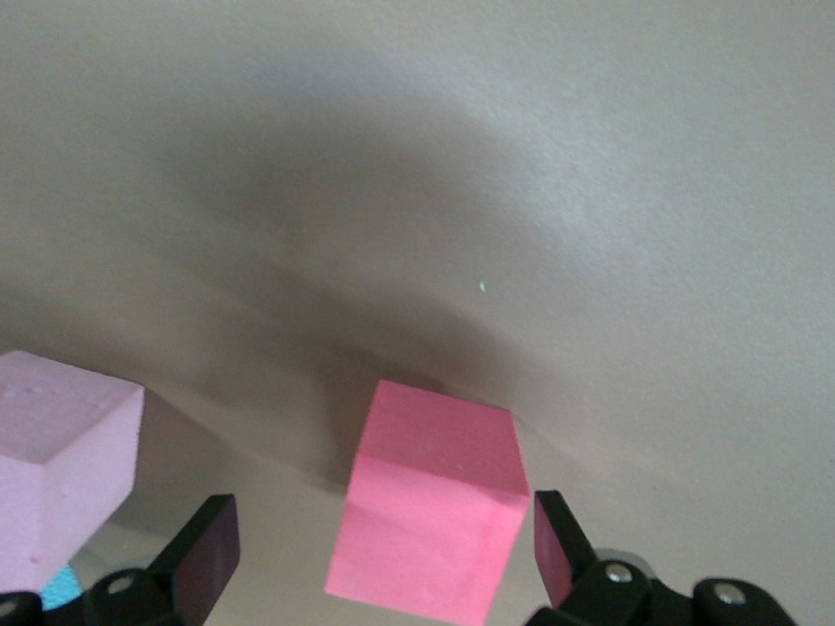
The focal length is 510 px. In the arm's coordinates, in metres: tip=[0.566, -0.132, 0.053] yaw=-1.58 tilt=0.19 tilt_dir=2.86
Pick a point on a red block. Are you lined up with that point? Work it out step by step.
Red block: pixel (432, 515)
Where the gripper would land: (387, 494)
Error right in the picture ≈ 0.014 m
Error up in the picture ≈ -0.008 m
Picture right, in the arm's axes = (cos(yaw), sin(yaw)) = (cos(-1.58), sin(-1.58)) = (-0.009, -1.000)
Picture up, in the arm's axes = (-sin(yaw), cos(yaw)) = (1.000, -0.009)
Move = error right × picture right + error up × picture up = 0.014 × (-0.009, -1.000) + (-0.008) × (1.000, -0.009) = (-0.008, -0.014) m
Goal = tip + move = (0.566, -0.132) + (-0.008, -0.014) = (0.558, -0.146) m
Length of the move = √((-0.008)² + (-0.014)²) = 0.016 m
Lined up (within 0.02 m)? 0.016 < 0.02, so yes
